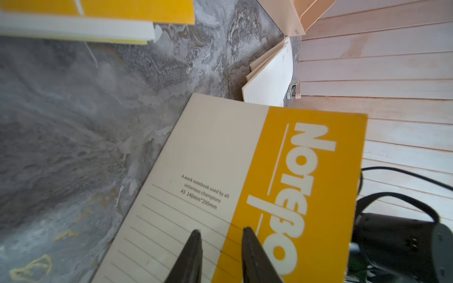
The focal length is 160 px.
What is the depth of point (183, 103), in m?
0.15
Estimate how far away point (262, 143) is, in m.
0.12
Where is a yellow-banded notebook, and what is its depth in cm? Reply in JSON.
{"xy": [260, 167], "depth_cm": 11.0}
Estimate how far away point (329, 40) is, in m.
0.56
